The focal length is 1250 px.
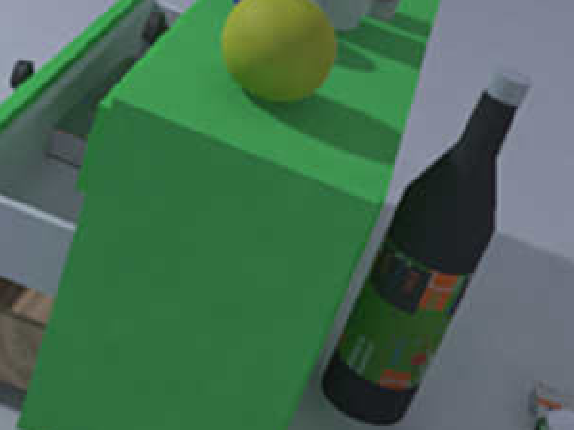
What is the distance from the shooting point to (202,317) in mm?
797

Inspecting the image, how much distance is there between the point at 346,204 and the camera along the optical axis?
29.38 inches

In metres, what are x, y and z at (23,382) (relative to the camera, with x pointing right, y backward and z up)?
(-0.180, -0.872, -0.116)

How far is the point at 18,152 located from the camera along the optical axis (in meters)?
0.93

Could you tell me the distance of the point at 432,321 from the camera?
37.56 inches

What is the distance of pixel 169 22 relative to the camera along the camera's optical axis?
122.3 cm

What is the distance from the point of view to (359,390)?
38.81 inches

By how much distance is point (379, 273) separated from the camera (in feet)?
3.14

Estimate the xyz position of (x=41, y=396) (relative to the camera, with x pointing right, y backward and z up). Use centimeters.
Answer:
(-16.3, -84.4, -12.1)

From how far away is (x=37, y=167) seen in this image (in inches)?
38.28

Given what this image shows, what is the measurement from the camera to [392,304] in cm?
95.0

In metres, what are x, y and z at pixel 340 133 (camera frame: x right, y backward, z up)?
(0.035, -0.816, 0.053)
